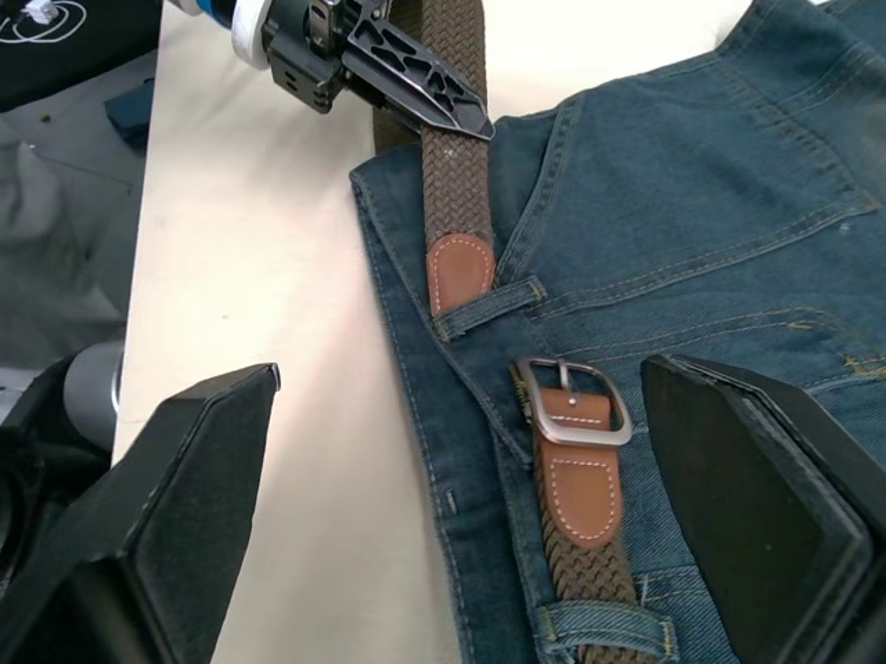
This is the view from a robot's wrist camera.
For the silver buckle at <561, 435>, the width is 4cm.
